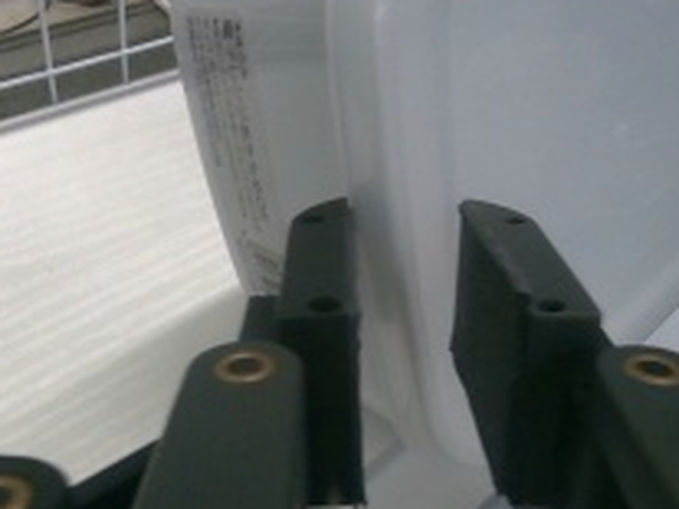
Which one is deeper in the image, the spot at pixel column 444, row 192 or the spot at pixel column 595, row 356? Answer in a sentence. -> It's the spot at pixel column 444, row 192.
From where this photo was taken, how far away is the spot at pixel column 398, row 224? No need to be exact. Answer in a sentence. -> Its depth is about 110 mm.
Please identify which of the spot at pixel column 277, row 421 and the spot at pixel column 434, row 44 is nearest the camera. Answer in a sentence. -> Pretty sure it's the spot at pixel column 277, row 421.
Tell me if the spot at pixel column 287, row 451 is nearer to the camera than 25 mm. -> No.
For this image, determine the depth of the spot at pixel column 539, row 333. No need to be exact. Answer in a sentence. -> It's about 75 mm away.
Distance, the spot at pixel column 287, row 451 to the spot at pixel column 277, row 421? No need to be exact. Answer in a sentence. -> I get 5 mm.
